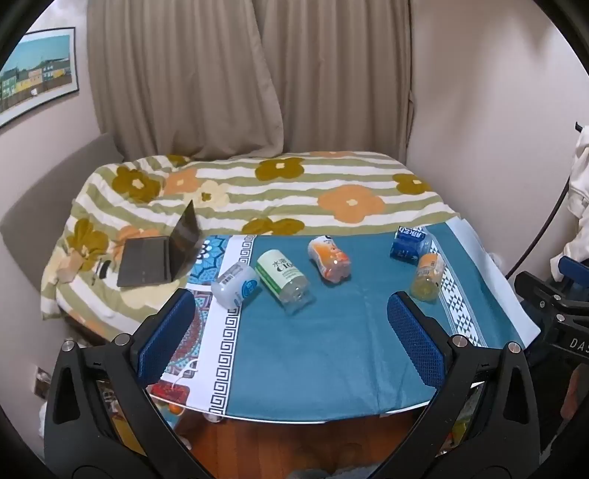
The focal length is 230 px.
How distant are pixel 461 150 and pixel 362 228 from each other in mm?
725

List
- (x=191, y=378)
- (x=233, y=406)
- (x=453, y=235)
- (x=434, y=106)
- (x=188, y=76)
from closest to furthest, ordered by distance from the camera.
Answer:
(x=233, y=406), (x=191, y=378), (x=453, y=235), (x=434, y=106), (x=188, y=76)

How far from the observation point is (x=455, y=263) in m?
0.447

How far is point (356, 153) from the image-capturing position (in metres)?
1.351

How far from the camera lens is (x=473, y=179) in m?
0.833

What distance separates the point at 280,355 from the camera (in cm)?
33.4

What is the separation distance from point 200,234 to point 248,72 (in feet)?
3.159

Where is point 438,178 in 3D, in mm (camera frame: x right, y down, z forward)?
(848, -345, 1113)

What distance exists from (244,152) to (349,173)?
28.13 inches

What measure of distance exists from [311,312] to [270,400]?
0.170m

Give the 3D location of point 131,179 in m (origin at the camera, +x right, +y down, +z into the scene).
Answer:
(-0.904, -0.320, 0.997)

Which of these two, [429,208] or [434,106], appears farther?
[434,106]

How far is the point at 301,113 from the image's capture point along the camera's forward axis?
1.313 meters

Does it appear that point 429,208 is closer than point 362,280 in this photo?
No

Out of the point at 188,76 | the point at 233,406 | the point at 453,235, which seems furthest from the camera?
the point at 188,76

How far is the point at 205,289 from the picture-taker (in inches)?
17.01

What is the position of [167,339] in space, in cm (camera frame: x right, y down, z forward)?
(-5.3, 4.3, 7.9)

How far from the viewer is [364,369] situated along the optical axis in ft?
1.001

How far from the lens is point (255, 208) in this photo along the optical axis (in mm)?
965

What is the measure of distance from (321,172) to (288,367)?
993 millimetres

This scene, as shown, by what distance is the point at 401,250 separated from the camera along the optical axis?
45.0 centimetres

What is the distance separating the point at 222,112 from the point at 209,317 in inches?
50.86

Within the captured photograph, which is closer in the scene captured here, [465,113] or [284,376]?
[284,376]
